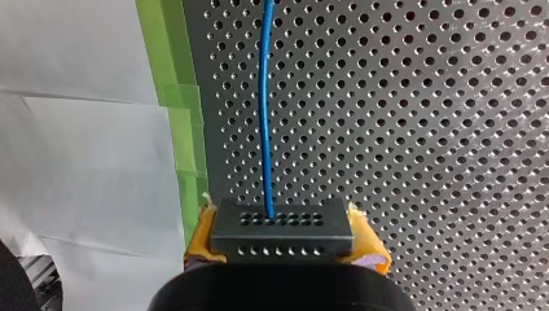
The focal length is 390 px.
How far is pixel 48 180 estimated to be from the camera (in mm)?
554

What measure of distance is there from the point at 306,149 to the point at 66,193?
362 mm

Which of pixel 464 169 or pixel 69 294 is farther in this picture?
pixel 69 294

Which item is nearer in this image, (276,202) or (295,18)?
(295,18)

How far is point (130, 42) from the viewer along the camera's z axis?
41.6cm

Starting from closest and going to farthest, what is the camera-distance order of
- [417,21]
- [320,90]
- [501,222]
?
[417,21] < [320,90] < [501,222]

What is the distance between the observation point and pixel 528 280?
45.2cm

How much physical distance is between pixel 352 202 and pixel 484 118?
6.26 inches

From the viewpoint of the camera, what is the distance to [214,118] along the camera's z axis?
1.429 ft

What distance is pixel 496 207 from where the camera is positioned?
1.359 feet

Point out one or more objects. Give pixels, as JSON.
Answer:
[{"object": "dark grey connector", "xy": [282, 224]}, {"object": "blue cable", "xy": [266, 110]}]

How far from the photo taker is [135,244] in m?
0.567

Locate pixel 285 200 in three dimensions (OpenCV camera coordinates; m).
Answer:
(0.011, 0.040, 0.465)

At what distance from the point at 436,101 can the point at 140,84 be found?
313mm

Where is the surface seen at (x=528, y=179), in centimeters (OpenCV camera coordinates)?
(25.3, 1.3, 39.2)

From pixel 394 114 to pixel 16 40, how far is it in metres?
0.434

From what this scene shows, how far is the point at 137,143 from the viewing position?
0.478m

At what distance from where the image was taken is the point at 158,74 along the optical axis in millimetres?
425
